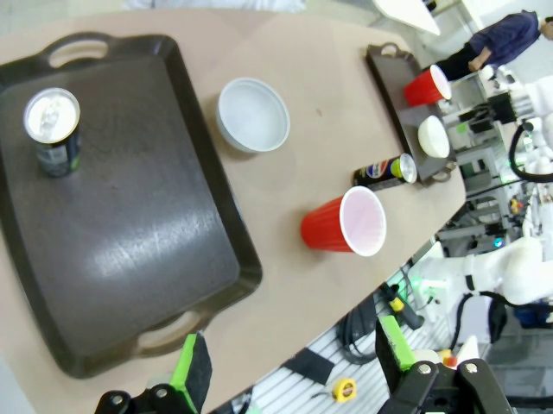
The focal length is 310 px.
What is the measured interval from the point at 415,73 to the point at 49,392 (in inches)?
42.42

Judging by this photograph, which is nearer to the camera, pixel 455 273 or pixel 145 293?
pixel 145 293

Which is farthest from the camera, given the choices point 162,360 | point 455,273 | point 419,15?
point 419,15

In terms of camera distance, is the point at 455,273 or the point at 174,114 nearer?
the point at 174,114

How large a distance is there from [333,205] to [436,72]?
0.533 metres

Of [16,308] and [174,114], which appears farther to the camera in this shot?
[174,114]

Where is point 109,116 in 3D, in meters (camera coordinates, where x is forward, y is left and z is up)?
(0.359, 0.209, 0.126)

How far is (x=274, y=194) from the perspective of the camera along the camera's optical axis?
50.5 cm

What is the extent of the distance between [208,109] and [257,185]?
5.58 inches

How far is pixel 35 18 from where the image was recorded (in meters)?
0.815

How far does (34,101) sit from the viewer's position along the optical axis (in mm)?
202

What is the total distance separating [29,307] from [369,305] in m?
0.724

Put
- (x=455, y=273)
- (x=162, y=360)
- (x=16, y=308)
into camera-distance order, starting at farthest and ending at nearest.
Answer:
(x=455, y=273)
(x=162, y=360)
(x=16, y=308)

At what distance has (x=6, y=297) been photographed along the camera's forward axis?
25.2 centimetres

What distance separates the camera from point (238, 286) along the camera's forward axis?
0.437 metres

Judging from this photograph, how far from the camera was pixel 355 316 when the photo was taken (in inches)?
28.55

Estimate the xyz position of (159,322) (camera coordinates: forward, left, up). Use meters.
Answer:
(0.368, 0.141, -0.139)

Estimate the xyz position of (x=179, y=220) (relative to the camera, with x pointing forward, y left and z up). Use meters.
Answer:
(0.406, 0.121, -0.009)

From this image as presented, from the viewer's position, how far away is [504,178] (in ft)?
5.710

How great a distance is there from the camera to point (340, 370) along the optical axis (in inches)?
27.93

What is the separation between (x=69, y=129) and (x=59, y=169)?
8.9cm

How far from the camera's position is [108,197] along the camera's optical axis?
350mm

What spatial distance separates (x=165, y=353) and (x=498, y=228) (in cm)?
240.6
